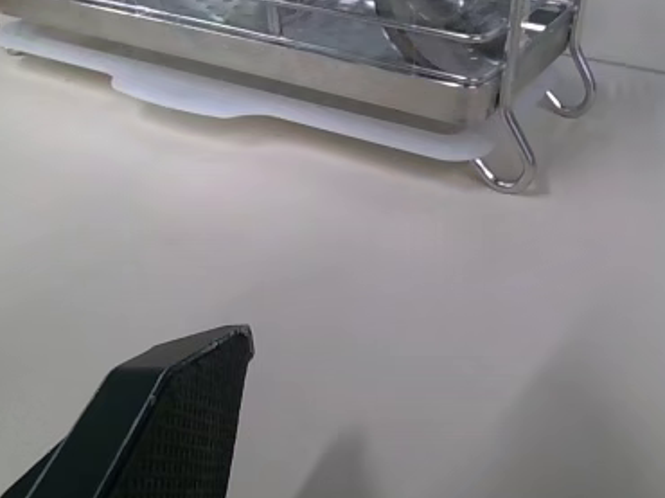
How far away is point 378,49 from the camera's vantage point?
0.205m

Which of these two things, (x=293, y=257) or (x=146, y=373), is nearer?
(x=146, y=373)

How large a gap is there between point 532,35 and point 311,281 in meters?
0.112

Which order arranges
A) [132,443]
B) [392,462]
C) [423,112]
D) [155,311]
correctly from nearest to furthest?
1. [132,443]
2. [392,462]
3. [155,311]
4. [423,112]

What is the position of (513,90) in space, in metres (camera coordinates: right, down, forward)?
(0.053, -0.046, 0.207)

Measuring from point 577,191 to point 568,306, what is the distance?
0.168 feet

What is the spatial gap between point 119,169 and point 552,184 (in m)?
0.121

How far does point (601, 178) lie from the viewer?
0.194 m

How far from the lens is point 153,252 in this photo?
0.563 feet

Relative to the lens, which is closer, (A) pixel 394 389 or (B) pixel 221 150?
(A) pixel 394 389

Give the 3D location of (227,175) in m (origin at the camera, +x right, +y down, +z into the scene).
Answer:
(-0.029, -0.020, 0.202)

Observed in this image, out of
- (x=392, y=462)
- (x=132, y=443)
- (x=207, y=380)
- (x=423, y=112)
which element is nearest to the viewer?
(x=132, y=443)

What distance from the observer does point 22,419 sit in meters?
0.127

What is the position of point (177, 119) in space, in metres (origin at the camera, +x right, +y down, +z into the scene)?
(-0.049, -0.041, 0.233)

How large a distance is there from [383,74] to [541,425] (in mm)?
116

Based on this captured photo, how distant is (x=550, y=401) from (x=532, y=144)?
10.6 cm

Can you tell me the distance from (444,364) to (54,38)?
0.636ft

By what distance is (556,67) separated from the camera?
0.255 m

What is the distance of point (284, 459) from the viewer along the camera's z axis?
117 millimetres

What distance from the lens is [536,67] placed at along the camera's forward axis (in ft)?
0.722

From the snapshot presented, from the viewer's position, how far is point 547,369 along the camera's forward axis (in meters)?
0.133

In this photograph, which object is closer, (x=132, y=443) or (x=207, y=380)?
(x=132, y=443)

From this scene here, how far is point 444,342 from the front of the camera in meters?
0.141
